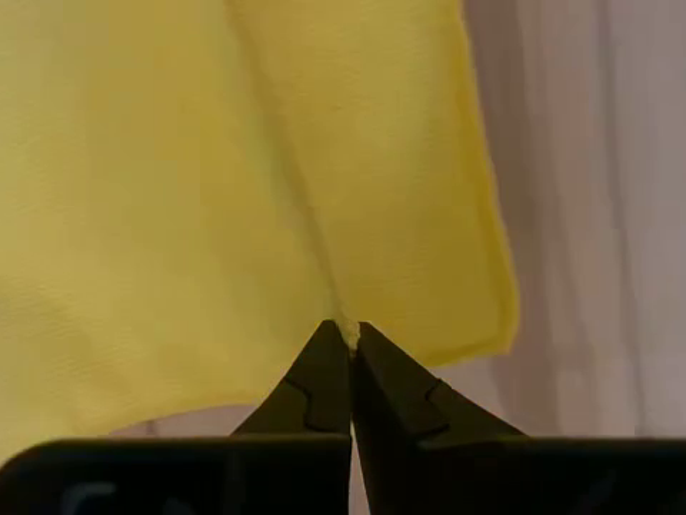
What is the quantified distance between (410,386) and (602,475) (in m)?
0.038

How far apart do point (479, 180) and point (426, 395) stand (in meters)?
0.083

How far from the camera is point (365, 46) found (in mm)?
124

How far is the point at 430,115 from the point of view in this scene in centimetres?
13.0

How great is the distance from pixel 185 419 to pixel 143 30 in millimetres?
120

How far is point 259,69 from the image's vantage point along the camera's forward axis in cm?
12.4

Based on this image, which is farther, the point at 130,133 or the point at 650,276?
the point at 650,276

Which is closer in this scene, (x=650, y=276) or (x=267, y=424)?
(x=267, y=424)

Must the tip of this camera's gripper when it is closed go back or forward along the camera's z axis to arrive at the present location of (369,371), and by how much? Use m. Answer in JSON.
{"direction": "back", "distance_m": 0.028}

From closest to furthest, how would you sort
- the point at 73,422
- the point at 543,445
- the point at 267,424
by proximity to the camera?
1. the point at 543,445
2. the point at 267,424
3. the point at 73,422

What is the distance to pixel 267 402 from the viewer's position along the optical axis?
6.7cm

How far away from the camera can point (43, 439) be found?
144 millimetres

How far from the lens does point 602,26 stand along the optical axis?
13.2 centimetres

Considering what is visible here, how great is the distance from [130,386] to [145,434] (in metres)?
0.021

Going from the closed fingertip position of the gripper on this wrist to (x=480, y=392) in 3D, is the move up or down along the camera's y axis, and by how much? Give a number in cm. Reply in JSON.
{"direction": "down", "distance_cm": 2.6}

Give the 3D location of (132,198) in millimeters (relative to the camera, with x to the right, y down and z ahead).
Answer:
(-61, -17, 130)

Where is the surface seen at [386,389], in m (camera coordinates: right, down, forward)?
(0.007, 0.021, 0.073)

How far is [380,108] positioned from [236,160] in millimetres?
43

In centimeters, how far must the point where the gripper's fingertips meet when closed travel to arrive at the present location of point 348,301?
3.3

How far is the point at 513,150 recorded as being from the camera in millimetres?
140

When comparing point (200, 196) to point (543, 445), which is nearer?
point (543, 445)

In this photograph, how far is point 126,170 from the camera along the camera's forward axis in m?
0.128

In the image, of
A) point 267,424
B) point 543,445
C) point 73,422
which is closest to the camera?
point 543,445

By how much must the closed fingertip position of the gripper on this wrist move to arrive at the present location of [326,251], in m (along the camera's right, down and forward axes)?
(-0.008, -0.021, 0.029)

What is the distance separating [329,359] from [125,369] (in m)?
0.089

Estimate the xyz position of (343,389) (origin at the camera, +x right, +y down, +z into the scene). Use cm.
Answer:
(0.0, 2.0, 7.2)

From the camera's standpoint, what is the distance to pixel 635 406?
16.3cm
